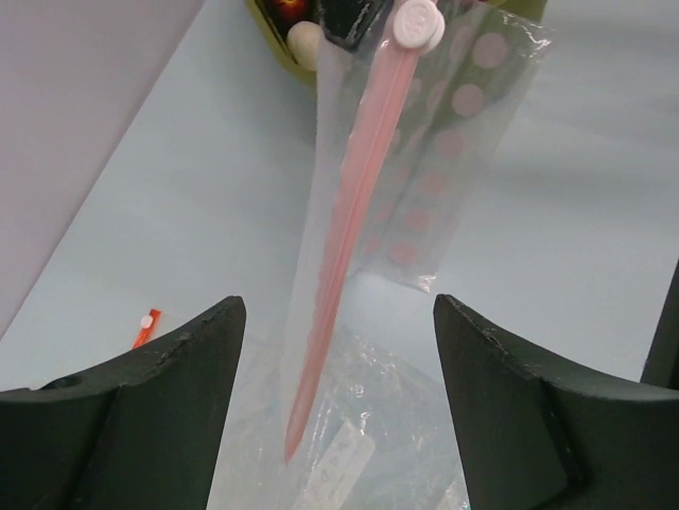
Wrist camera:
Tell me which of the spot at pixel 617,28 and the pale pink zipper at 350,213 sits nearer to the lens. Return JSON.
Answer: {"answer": "pale pink zipper at 350,213"}
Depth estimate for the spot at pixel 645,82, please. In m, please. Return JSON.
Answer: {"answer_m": 0.436}
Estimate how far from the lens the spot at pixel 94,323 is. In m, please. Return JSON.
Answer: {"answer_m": 0.521}
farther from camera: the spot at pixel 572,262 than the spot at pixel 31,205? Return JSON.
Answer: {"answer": false}
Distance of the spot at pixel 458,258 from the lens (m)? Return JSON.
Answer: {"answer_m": 0.432}
